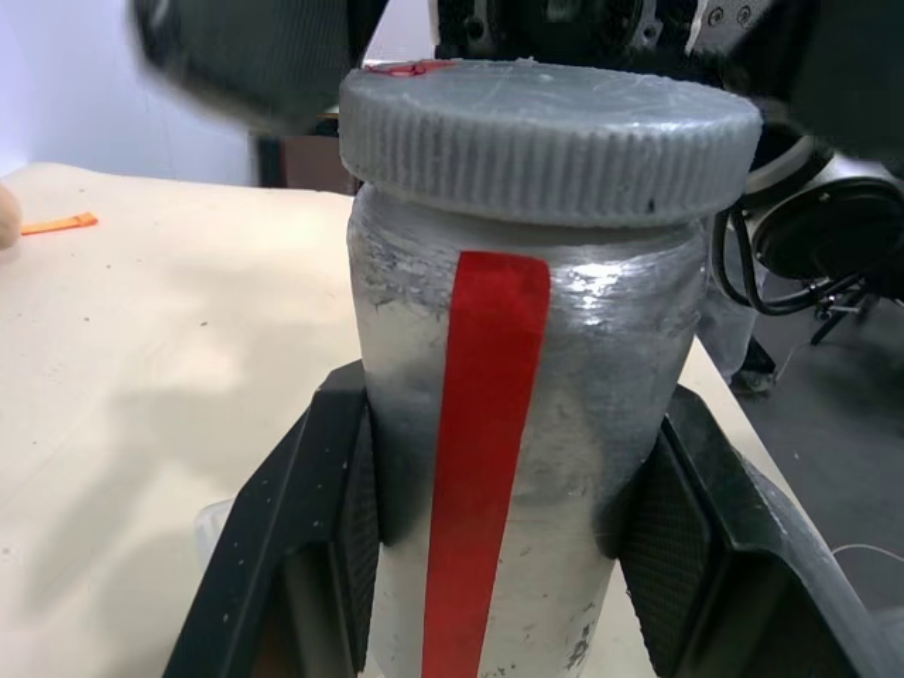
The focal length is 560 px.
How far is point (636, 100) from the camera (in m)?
0.06
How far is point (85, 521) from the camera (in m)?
0.25
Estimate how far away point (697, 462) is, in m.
0.07
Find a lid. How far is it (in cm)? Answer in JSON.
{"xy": [531, 141], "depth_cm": 5.2}
